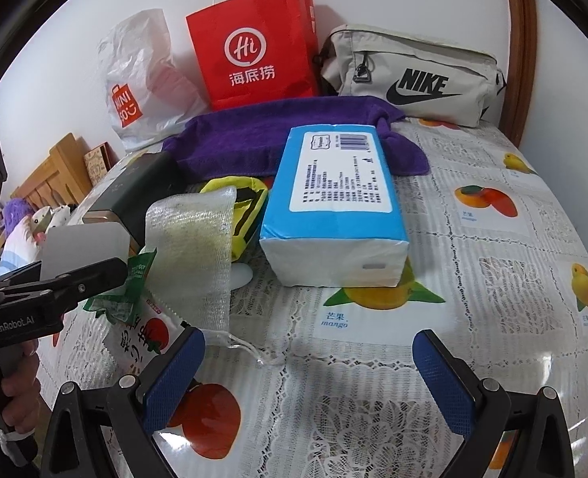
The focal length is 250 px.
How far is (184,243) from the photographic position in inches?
6.18

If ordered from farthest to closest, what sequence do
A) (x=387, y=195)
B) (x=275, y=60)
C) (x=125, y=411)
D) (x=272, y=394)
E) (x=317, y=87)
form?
(x=317, y=87) → (x=275, y=60) → (x=387, y=195) → (x=272, y=394) → (x=125, y=411)

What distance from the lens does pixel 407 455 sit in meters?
0.088

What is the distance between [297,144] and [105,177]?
0.512 metres

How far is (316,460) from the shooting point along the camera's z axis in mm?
97

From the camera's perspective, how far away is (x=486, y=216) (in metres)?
0.198

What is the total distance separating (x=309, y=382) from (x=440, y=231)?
0.167 metres

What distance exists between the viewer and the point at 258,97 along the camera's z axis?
1.436 ft

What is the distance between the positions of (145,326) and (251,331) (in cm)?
7.4

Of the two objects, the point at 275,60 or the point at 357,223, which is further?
the point at 275,60

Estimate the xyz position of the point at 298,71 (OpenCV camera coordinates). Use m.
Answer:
(0.003, -0.315, 0.385)

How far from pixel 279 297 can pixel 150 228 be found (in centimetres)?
11.8

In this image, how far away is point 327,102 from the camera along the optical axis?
389 millimetres

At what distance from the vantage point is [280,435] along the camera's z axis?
0.364 feet

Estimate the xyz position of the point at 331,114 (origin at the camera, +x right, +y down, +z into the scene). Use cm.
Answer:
(6.1, -21.9, 39.0)

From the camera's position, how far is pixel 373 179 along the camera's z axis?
0.535 ft

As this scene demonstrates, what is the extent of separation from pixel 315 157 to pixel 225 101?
1.288 ft

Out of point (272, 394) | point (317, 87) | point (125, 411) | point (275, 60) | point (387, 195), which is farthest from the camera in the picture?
point (317, 87)

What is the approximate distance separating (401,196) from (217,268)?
0.620 ft

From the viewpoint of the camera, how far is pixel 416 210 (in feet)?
0.712

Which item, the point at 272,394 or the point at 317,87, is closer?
the point at 272,394

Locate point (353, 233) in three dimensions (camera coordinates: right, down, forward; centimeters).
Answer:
(3.3, -0.3, 13.5)
